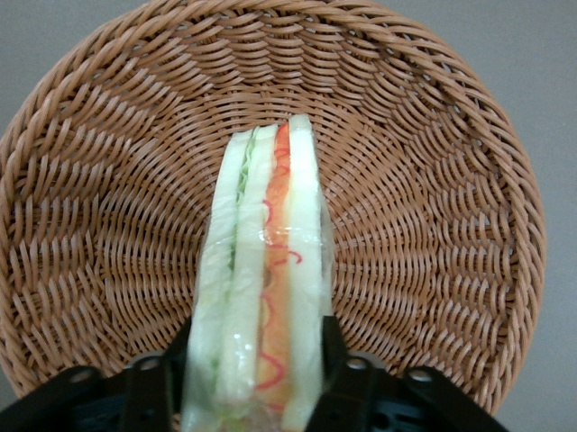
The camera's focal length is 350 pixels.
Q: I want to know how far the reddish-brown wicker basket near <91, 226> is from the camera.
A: 21.6 centimetres
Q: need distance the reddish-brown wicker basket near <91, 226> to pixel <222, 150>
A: 9.4 centimetres
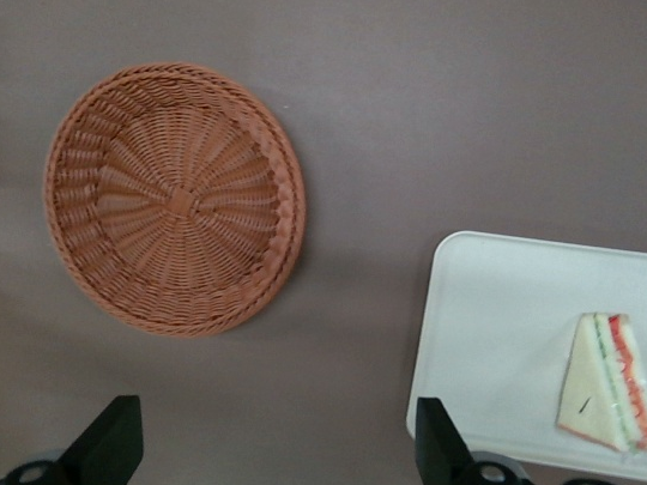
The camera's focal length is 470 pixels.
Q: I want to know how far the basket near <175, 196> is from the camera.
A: 53.1 centimetres
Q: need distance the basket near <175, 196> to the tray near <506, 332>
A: 41.1 centimetres
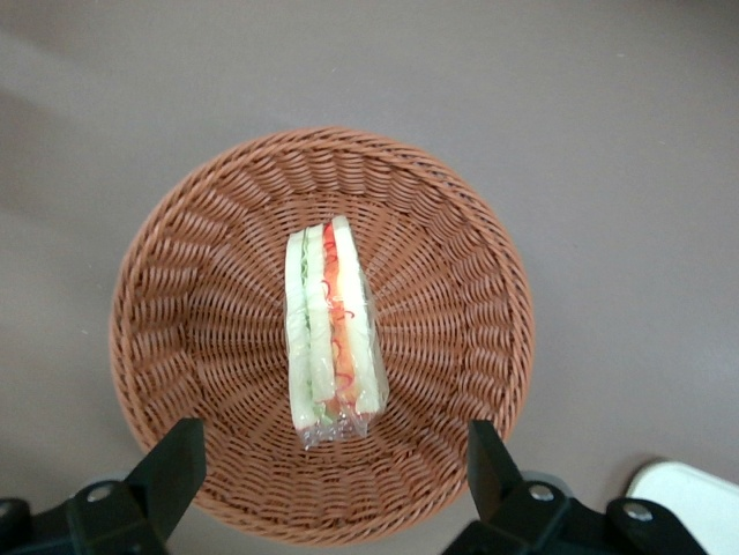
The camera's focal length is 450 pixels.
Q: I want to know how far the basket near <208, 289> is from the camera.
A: 34.3 centimetres
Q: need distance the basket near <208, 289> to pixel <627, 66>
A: 38.0 centimetres
